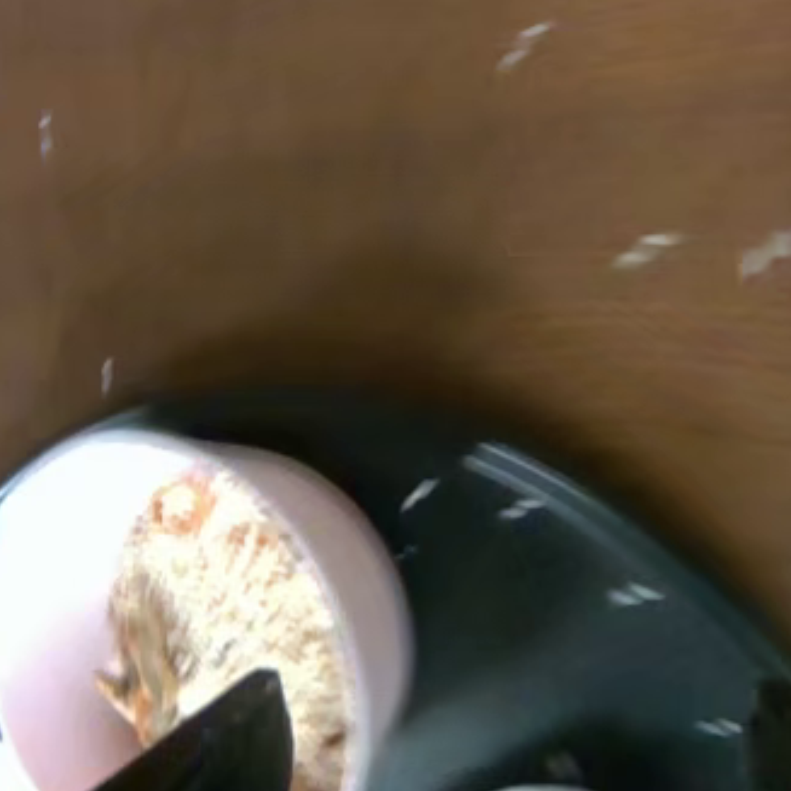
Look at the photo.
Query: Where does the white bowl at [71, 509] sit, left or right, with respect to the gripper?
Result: left
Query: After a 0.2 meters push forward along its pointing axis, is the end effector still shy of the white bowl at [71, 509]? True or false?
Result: false
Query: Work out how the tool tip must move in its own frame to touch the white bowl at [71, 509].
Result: left: 0.118 meters; down: 0.037 meters; forward: 0.111 meters
